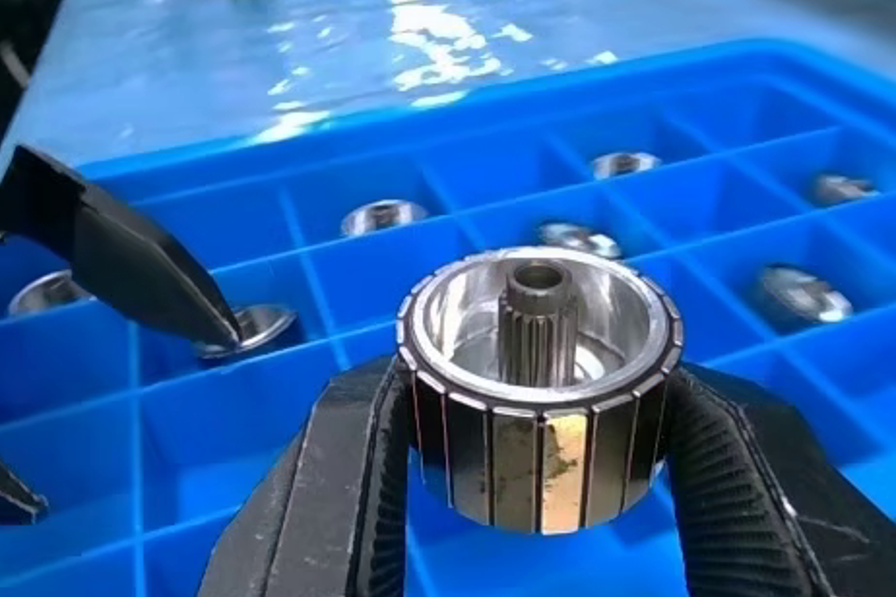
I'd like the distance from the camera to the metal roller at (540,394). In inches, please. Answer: 3.3 in
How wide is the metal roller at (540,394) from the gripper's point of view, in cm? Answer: 2.8 cm
